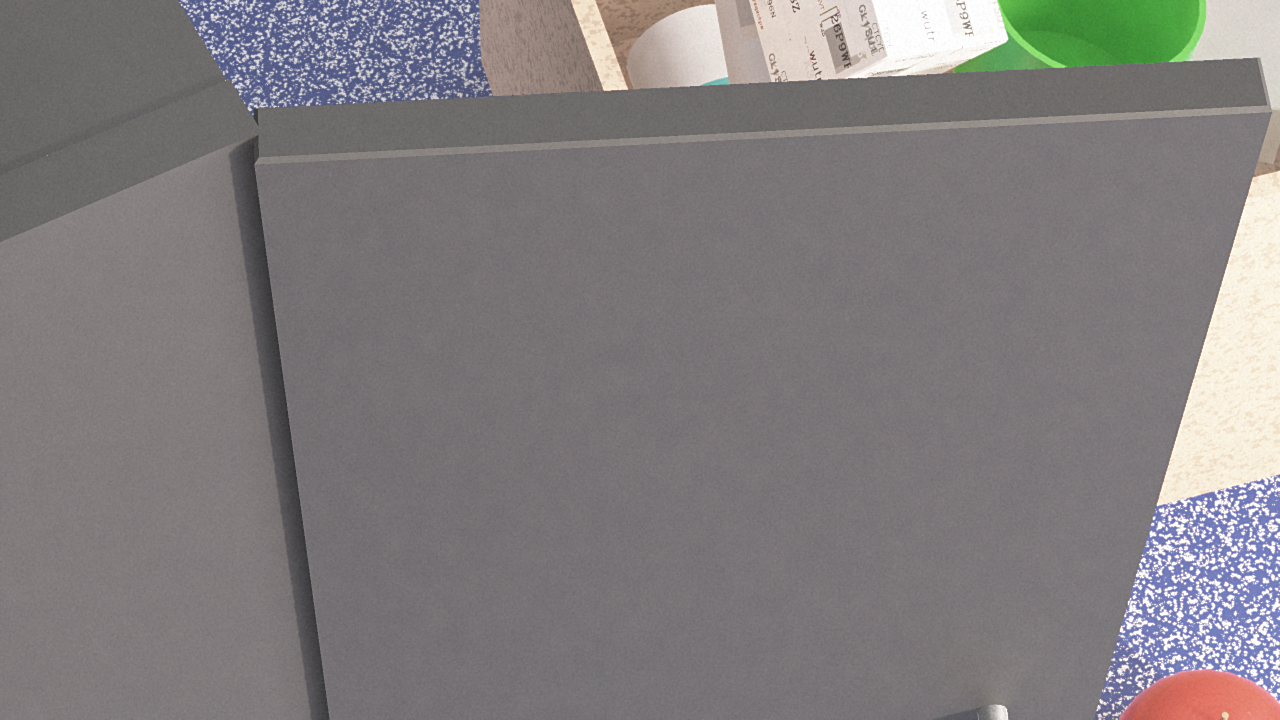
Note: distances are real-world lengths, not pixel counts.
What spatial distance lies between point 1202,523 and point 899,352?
0.667 metres

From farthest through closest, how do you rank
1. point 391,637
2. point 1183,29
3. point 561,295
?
point 1183,29 → point 391,637 → point 561,295

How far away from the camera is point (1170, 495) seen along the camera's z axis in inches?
54.83

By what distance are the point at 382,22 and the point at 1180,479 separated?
419 mm

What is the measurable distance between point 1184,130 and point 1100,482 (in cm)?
14.3

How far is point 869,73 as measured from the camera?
4.215ft

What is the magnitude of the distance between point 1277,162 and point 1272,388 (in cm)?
18.1

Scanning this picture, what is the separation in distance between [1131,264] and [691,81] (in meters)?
0.718

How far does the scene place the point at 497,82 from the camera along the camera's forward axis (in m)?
1.482

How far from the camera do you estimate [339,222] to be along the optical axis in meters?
0.693

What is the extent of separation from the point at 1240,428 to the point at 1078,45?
20.0 cm

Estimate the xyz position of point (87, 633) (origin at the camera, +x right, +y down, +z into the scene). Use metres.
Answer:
(-0.131, 0.065, 0.797)

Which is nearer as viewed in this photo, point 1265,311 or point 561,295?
point 561,295

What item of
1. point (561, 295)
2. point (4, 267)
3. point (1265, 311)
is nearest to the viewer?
point (4, 267)

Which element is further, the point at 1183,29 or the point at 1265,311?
the point at 1183,29

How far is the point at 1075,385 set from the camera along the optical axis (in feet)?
2.527

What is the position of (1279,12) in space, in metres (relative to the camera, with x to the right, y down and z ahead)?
(0.281, -0.153, 1.483)

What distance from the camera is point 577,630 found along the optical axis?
2.797ft

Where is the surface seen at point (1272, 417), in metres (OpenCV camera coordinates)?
(0.255, 0.023, 1.361)

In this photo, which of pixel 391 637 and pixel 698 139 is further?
pixel 391 637

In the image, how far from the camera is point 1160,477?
2.655 ft

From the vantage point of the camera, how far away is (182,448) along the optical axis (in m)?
0.754

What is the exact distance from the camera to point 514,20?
1.395 metres
